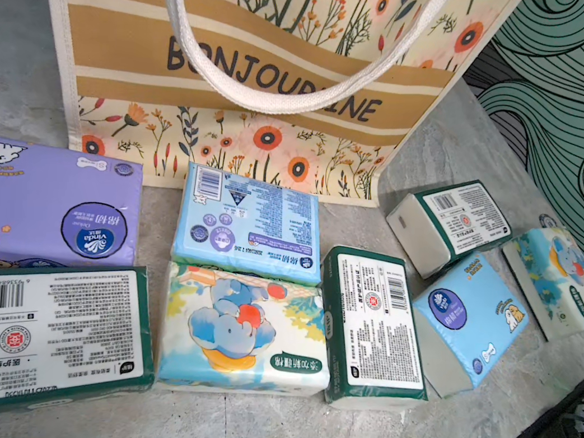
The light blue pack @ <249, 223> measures 8.9cm across.
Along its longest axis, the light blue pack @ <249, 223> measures 13.0cm.
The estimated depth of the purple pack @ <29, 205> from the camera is 28.1cm.
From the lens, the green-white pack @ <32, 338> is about 24.7cm away.
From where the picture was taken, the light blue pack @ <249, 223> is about 34.4cm away.
